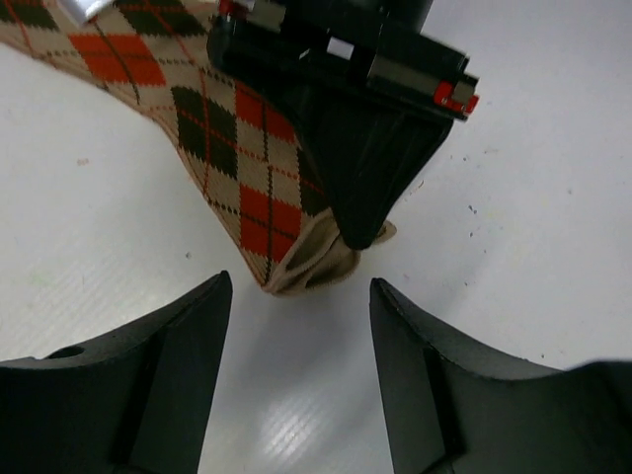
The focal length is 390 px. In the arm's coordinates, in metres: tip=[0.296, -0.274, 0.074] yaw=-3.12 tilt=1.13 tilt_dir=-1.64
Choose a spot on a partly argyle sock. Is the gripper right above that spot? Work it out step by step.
Partly argyle sock: pixel (141, 51)
Going straight down, the gripper lands at: (285, 298)
Error right in the image ≈ -0.085 m
Error up in the image ≈ 0.135 m
Image right, in the arm's axes = (cos(yaw), sin(yaw)) = (cos(-3.12), sin(-3.12)) = (-1.000, -0.022)
Image up, in the arm's axes = (-sin(yaw), cos(yaw)) = (0.022, -1.000)
Move = error right × image right + error up × image up = -0.085 × (-1.000, -0.022) + 0.135 × (0.022, -1.000) = (0.088, -0.133) m
Target = tip + move = (0.296, -0.274) + (0.088, -0.133) = (0.384, -0.407) m
Distance to move = √(0.088² + (-0.133)²) = 0.159 m
Lined up (within 0.02 m)? 0.159 ≥ 0.02, so no
